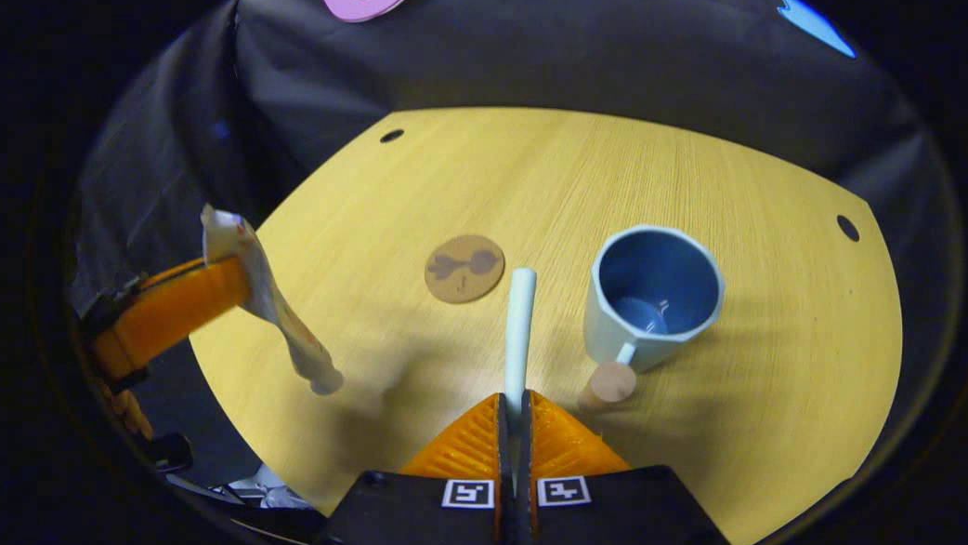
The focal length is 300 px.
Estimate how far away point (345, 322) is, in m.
0.289
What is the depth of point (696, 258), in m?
0.166
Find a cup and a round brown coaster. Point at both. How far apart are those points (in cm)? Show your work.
Cup: at (655, 291), depth ≈ 22.7 cm
Round brown coaster: at (464, 266), depth ≈ 30.5 cm
Difference in the image plane ≈ 17.0 cm
Depth difference = 30.5 - 22.7 = 7.8 cm
Total distance = √(difference in the image plane² + depth difference²) = √(17.0² + 7.8²) = 18.7 cm
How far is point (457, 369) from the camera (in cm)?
24.3
